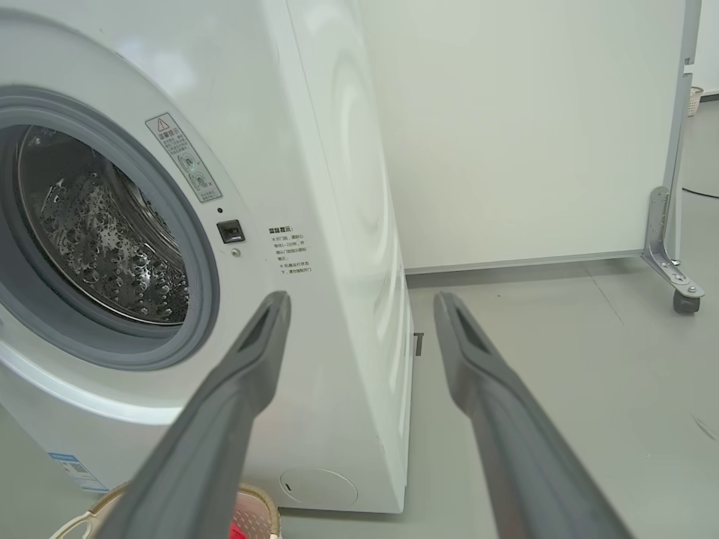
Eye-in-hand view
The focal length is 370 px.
- d_depth(point (633, 335), point (529, 406)): 70.2 cm
- point (201, 311) range from camera: 39.3 cm
- which farther point (204, 91) vs point (572, 376): point (572, 376)
- camera depth of point (313, 398): 41.0 cm
- point (487, 134) distance to camera: 84.0 cm
- direct distance point (633, 335)–point (572, 376): 19.0 cm
- estimated 3D distance, point (204, 91) to point (487, 134): 70.5 cm
